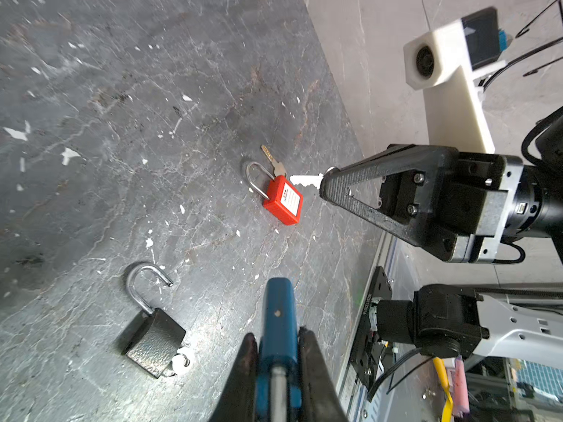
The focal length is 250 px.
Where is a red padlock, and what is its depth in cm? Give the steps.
Location: (284, 198)
Edges: (247, 164), (299, 217)
Size in the image = sqrt((299 - 247)**2 + (217 - 164)**2) = 74 px
Actual size ~ 8.5 cm
Depth = focal length * actual size / size in the image = 250 * 8.5 / 74 = 28.7 cm
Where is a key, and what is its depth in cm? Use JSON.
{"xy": [279, 169], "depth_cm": 32.1}
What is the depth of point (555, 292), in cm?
55.0
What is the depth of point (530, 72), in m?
0.420
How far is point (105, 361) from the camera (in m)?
0.153
